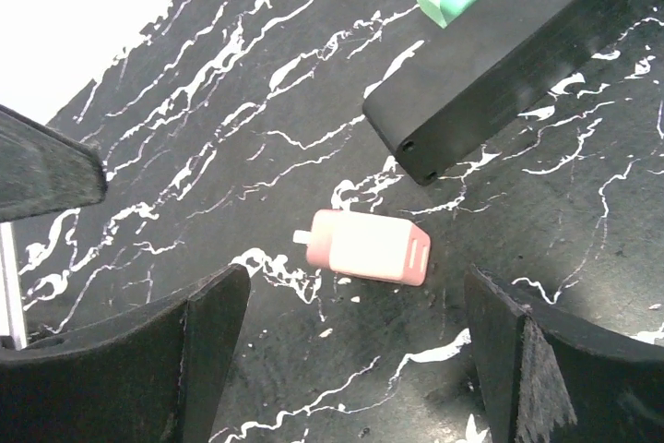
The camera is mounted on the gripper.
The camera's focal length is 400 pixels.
depth to the pink plug at pixel 372,246:
17 cm
